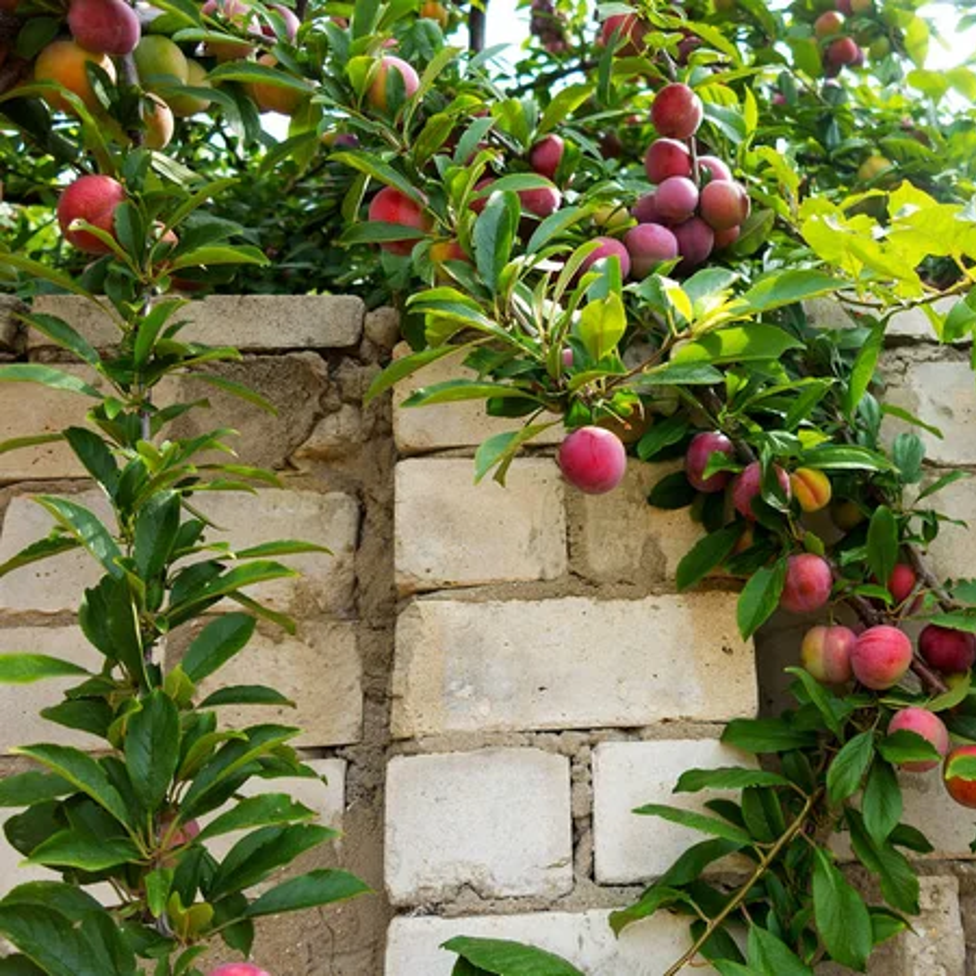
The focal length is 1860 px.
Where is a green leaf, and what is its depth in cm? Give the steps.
Pixel: (309, 892)
Edge pixels: (246, 912), (361, 881)
Span in pixels = √((361 − 246)² + (912 − 881)²) = 119 px
Actual span ≈ 7.0 cm
Distance = focal length × actual span ÷ span in pixels = 1860 × 7.0 ÷ 119 = 109.4 cm
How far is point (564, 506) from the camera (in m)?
1.328
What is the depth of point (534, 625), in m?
1.280
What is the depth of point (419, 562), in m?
1.291
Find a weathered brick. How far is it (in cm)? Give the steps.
Pixel: (571, 664)
Edge pixels: (393, 669), (753, 656)
Span in pixels = √((753 − 393)² + (669 − 656)²) = 360 px
Actual span ≈ 24.6 cm
Distance = focal length × actual span ÷ span in pixels = 1860 × 24.6 ÷ 360 = 127.1 cm
